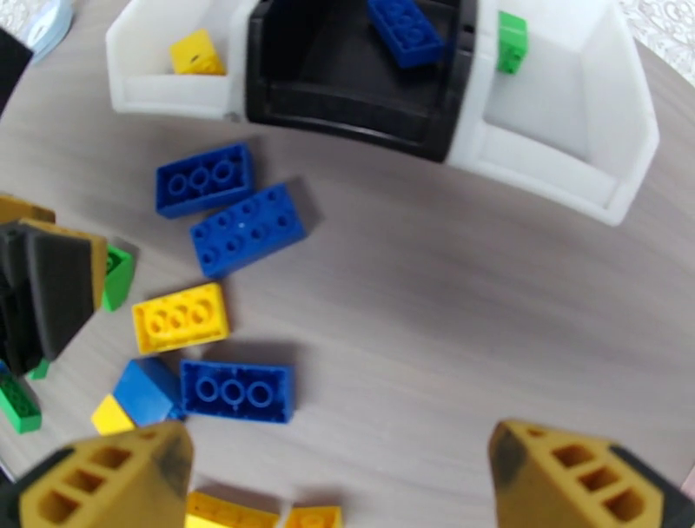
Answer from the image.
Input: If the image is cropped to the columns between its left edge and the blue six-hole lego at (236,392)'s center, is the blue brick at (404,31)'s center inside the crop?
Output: No.
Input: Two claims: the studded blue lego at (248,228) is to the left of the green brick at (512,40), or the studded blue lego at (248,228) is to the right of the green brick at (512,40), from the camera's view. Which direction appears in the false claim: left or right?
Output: Right.
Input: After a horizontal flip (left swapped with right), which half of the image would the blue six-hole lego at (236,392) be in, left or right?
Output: Right.
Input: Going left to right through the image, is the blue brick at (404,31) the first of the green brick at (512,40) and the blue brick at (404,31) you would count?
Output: Yes.
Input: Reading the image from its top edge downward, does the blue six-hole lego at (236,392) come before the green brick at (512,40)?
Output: No.
